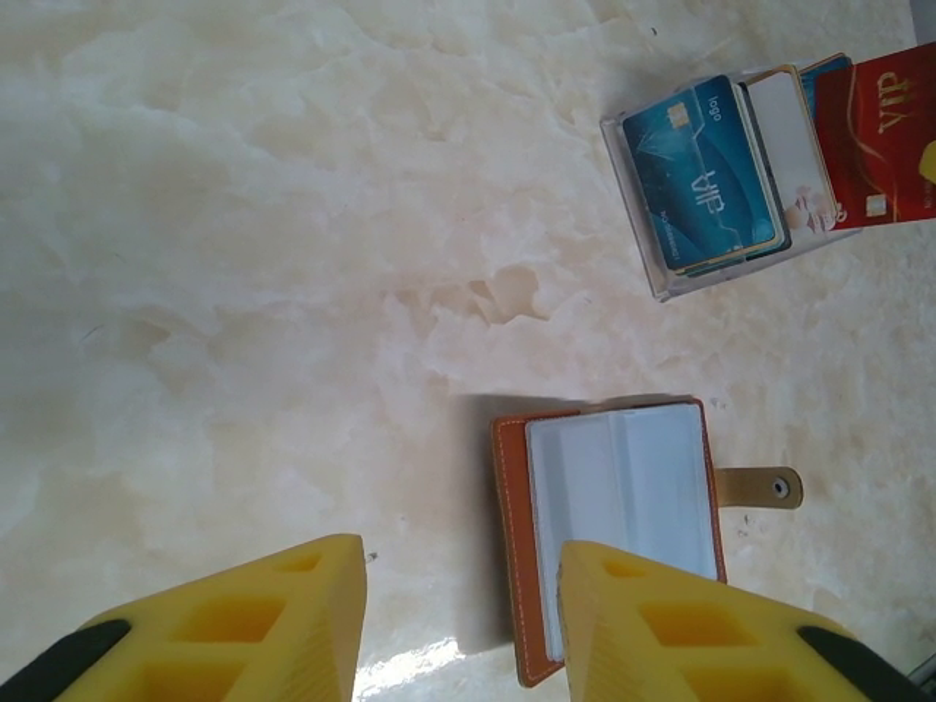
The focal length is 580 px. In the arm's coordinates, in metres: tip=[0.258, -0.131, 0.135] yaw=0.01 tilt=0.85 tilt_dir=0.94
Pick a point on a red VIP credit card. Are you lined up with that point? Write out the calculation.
Red VIP credit card: pixel (875, 106)
Going straight down, the gripper lands at: (259, 513)
Error right in the image ≈ 0.255 m
Error up in the image ≈ 0.192 m
Image right, in the arm's axes = (cos(yaw), sin(yaw)) = (cos(0.01), sin(0.01)) = (1.000, 0.010)
Image up, in the arm's axes = (-sin(yaw), cos(yaw)) = (-0.010, 1.000)
Move = error right × image right + error up × image up = 0.255 × (1.000, 0.010) + 0.192 × (-0.010, 1.000) = (0.253, 0.195) m
Goal = tip + move = (0.258, -0.131) + (0.253, 0.195) = (0.511, 0.064) m
Length of the move = √(0.253² + 0.195²) = 0.319 m
Lined up (within 0.02 m)? 0.319 ≥ 0.02, so no
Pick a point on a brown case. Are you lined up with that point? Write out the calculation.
Brown case: pixel (746, 486)
Going straight down, the gripper lands at: (259, 513)
Error right in the image ≈ 0.251 m
Error up in the image ≈ 0.006 m
Image right, in the arm's axes = (cos(yaw), sin(yaw)) = (cos(0.01), sin(0.01)) = (1.000, 0.010)
Image up, in the arm's axes = (-sin(yaw), cos(yaw)) = (-0.010, 1.000)
Move = error right × image right + error up × image up = 0.251 × (1.000, 0.010) + 0.006 × (-0.010, 1.000) = (0.251, 0.009) m
Goal = tip + move = (0.258, -0.131) + (0.251, 0.009) = (0.509, -0.122) m
Length of the move = √(0.251² + 0.009²) = 0.251 m
Lined up (within 0.02 m)? 0.251 ≥ 0.02, so no
